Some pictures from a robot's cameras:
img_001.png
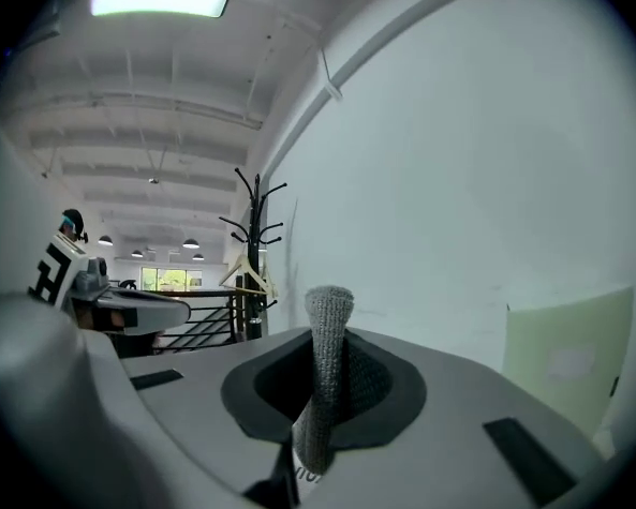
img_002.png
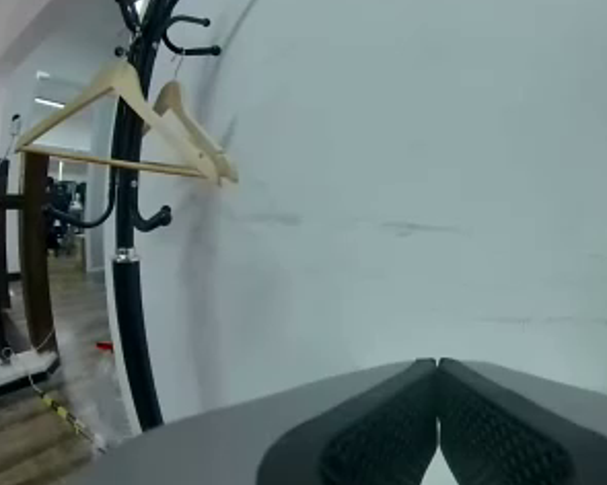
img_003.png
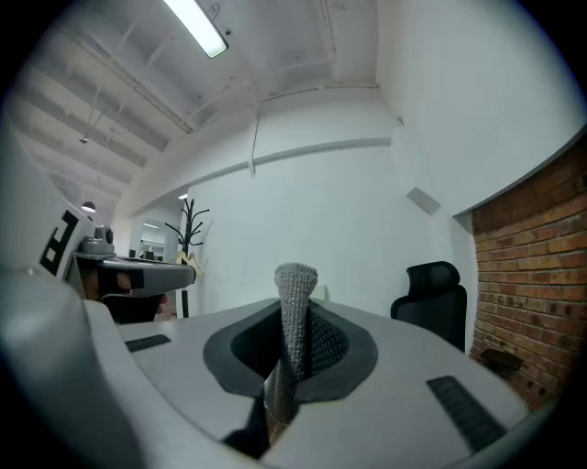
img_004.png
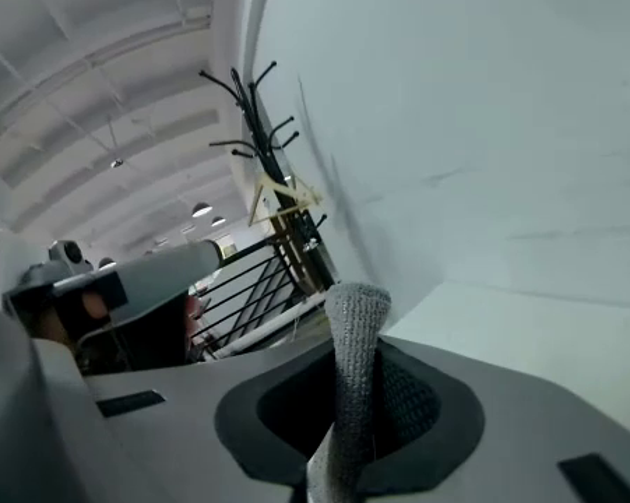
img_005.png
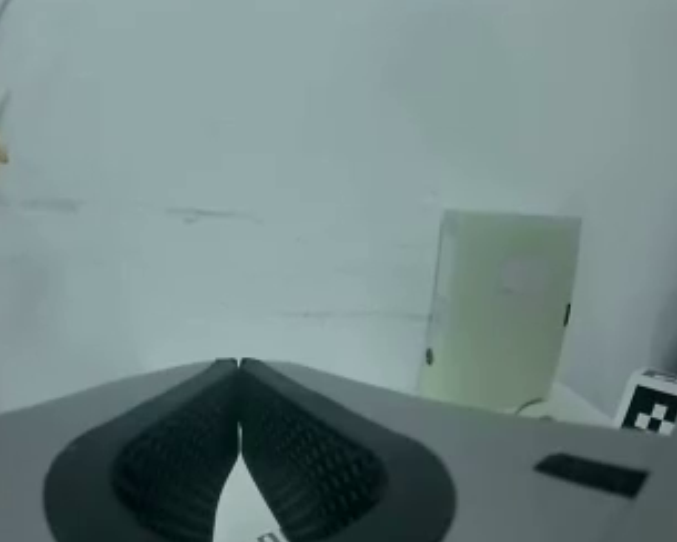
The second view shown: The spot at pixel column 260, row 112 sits 67 cm from the camera.
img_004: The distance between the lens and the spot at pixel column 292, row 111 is 89 cm.
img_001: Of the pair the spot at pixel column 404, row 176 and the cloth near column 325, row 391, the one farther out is the spot at pixel column 404, row 176.
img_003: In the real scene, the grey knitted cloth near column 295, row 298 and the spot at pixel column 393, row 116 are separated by 174 cm, point to point.
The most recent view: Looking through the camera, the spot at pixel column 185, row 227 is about 49 cm away.
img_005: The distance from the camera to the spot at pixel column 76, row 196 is 44 cm.
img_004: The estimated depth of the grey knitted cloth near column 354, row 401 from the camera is 9 cm.
